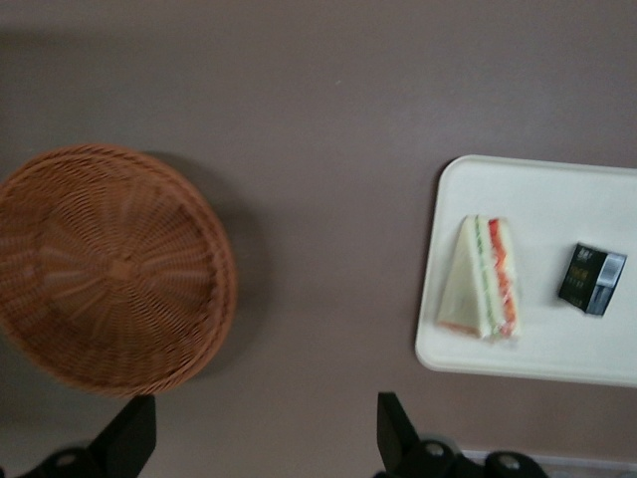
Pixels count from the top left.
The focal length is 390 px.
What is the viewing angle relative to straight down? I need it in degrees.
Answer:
11 degrees.
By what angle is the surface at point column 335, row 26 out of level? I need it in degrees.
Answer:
0 degrees.
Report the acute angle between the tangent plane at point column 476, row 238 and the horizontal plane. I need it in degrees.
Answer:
31 degrees.
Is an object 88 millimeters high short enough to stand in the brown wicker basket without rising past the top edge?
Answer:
No.
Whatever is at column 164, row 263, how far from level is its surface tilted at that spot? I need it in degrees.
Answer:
4 degrees.
